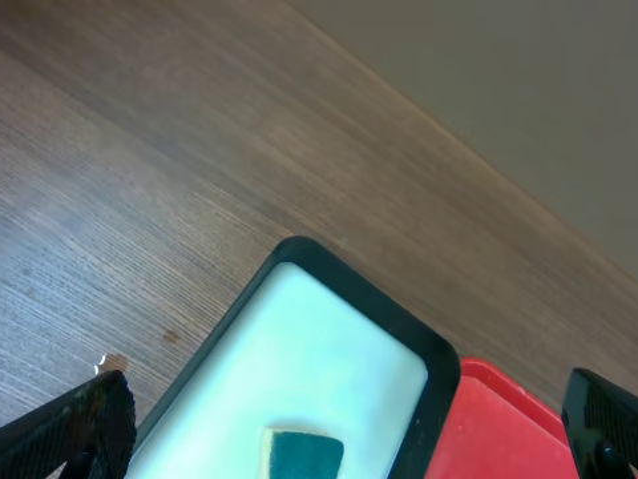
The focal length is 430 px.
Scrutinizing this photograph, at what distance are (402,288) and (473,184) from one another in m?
0.181

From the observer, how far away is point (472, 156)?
527 mm

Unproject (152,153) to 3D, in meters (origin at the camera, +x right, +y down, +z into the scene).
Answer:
(-0.141, -0.073, 0.377)

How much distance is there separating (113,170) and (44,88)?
90mm

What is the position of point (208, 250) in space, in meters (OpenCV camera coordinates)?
(-0.090, 0.009, 0.360)

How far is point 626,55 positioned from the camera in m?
0.375

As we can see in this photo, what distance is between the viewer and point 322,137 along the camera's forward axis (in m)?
0.452

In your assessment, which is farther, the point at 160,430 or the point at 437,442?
the point at 437,442

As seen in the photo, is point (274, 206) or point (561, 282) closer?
point (274, 206)

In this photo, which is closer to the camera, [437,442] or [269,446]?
[269,446]

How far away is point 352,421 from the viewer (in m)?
0.340

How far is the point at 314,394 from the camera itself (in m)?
0.338

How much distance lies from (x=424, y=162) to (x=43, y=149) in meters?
0.365

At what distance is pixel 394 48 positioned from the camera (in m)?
0.488

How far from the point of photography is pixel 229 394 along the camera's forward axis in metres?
0.317

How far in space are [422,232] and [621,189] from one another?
24.6cm

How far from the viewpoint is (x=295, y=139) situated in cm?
43.9

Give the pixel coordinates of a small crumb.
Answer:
(113, 362)
